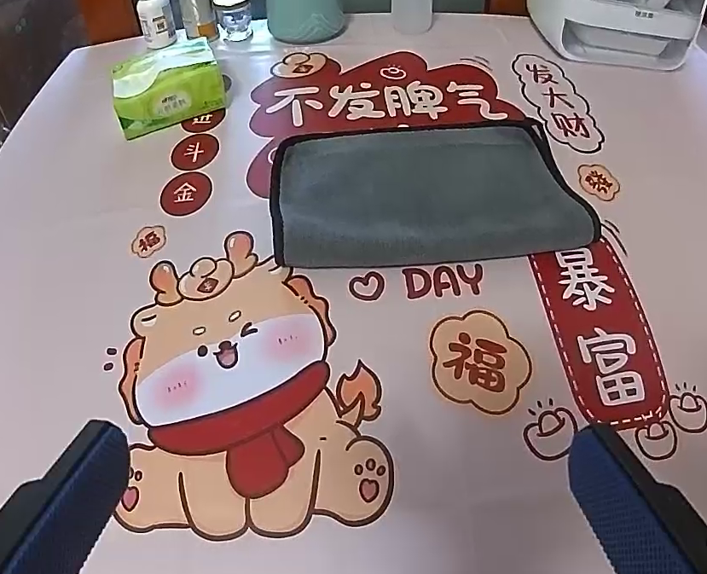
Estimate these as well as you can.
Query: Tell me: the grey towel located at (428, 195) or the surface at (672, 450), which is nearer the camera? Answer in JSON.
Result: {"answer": "surface at (672, 450)"}
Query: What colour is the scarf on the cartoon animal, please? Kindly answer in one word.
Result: Red
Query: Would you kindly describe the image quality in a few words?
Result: Fairly clear, slightly soft
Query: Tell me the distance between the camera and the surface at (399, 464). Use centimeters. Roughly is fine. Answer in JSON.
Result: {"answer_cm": 36}
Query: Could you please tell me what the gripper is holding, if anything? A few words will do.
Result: Nothing, it's empty
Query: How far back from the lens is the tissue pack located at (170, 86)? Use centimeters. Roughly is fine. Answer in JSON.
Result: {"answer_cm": 55}
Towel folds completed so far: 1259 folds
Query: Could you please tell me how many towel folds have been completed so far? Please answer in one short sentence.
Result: So far, 1259 folds have been completed.
